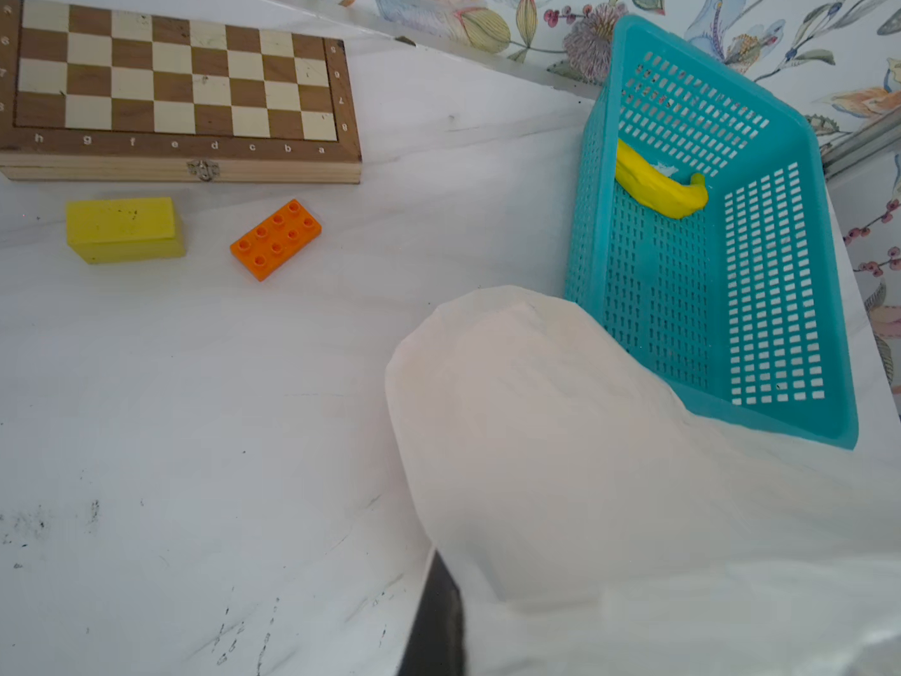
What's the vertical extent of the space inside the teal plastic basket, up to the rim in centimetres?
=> 10.3
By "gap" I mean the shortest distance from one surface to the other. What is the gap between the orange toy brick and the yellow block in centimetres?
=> 2.9
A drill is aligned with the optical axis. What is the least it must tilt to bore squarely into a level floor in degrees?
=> 24
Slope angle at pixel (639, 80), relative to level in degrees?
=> 78
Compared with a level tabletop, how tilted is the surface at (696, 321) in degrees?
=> 1
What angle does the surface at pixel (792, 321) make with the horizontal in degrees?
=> 74
